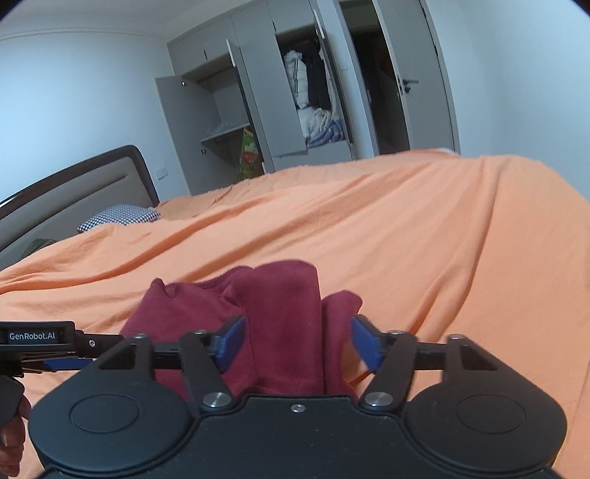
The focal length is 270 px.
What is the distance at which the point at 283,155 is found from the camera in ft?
9.129

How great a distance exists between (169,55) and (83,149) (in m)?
1.660

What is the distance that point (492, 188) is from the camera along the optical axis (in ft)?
1.514

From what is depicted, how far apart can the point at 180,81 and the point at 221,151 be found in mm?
1073

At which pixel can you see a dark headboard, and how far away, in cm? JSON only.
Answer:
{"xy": [74, 177], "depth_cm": 134.6}

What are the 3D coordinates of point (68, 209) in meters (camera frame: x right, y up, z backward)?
(-1.484, 0.294, -1.297)

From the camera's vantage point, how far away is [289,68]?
7.996 ft

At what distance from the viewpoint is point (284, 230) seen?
0.516 meters

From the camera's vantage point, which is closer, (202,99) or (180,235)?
(180,235)

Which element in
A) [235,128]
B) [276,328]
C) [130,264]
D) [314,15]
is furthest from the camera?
[235,128]

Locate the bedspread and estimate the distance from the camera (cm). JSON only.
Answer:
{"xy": [424, 240], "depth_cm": 39.1}

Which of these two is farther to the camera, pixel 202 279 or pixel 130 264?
pixel 130 264

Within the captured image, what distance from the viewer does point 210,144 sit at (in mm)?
3049

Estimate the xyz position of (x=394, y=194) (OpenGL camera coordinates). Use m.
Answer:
(0.203, 0.132, -0.573)

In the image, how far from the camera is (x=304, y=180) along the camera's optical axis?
134.5 cm

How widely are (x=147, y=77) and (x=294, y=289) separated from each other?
3.000 metres

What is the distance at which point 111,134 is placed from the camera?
177.1 centimetres

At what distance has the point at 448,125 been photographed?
2333 millimetres

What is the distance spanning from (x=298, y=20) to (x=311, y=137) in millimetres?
1291

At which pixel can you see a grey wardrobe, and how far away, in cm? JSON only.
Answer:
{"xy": [295, 100], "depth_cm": 252.9}
